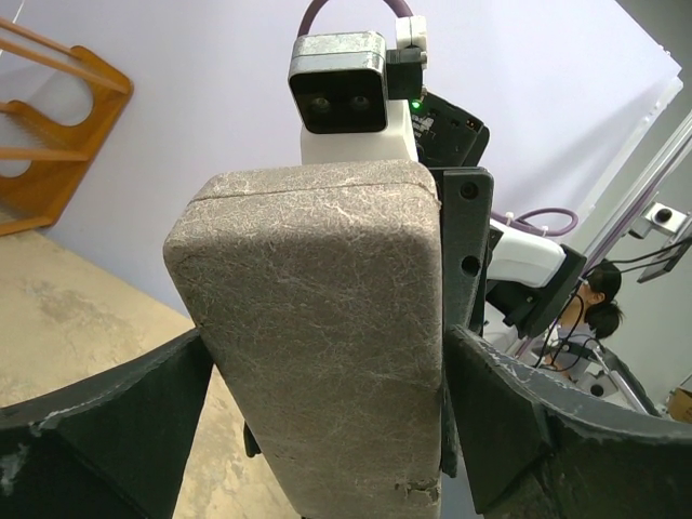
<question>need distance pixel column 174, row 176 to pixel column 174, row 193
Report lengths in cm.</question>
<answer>around 2.8 centimeters</answer>
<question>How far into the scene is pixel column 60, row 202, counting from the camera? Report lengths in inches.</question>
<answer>around 28.7 inches</answer>
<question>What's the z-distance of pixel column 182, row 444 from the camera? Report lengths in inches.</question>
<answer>around 4.5 inches</answer>
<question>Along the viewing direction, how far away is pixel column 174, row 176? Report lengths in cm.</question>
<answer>around 73.5 centimeters</answer>
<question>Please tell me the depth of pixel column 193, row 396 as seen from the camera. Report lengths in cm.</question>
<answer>around 12.3 centimeters</answer>
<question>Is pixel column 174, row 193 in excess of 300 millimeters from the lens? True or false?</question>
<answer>true</answer>
